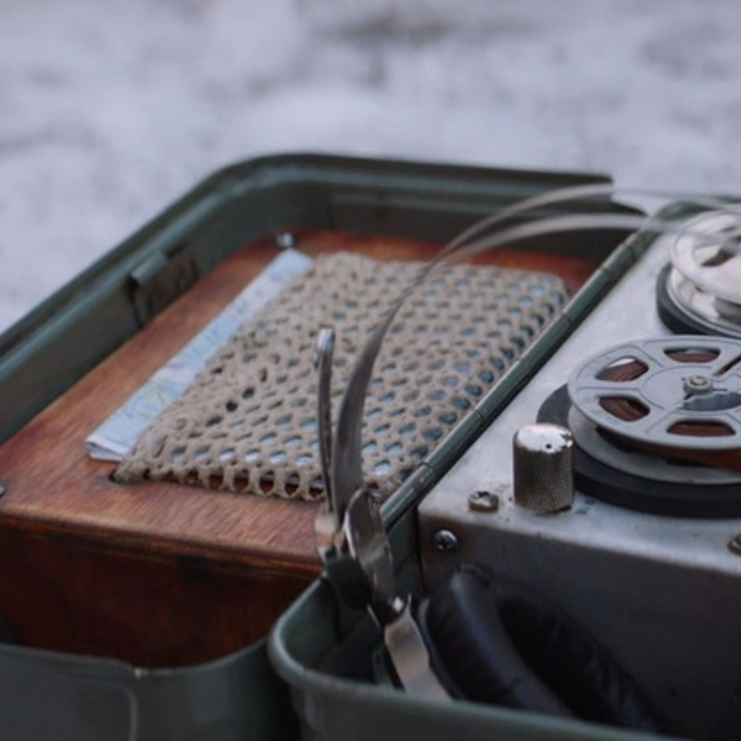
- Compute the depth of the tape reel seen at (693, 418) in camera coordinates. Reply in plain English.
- Somewhere near 71.6 cm.
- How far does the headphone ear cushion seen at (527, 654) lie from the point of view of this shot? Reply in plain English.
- Roughly 67.2 cm.
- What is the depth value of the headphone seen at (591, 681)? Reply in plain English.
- 67.0 cm from the camera.
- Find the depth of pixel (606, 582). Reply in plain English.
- It's 69.6 cm away.
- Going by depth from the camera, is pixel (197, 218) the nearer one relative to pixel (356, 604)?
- no
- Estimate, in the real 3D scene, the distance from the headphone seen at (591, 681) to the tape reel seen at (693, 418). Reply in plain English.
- They're about 8.9 cm apart.
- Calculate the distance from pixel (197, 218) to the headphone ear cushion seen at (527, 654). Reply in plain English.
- Straight line: 30.8 cm.
